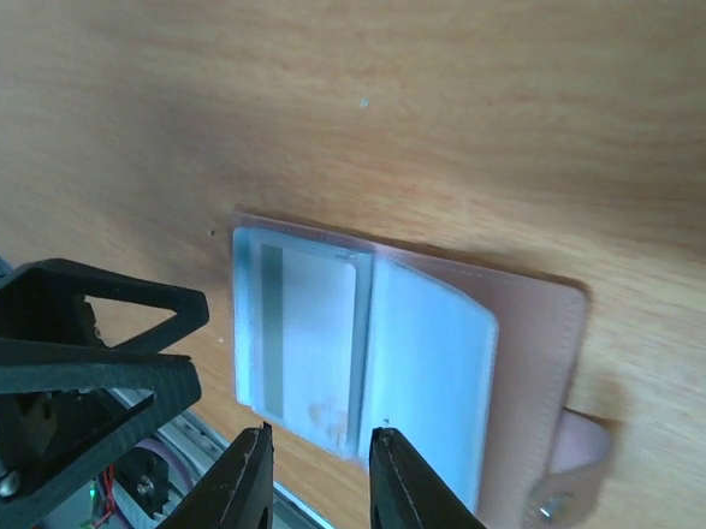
Q: I'm trying to aim at the card holder at (x=541, y=474) — tell me the sideways and up/down shift. Report lengths in inches. No need to be exact.
A: 3 inches right, 2 inches down
Q: How much further along its pointing direction must the tool tip go to reach the level of the card holder at (x=541, y=474) in inches? No need to be exact.
A: 2 inches
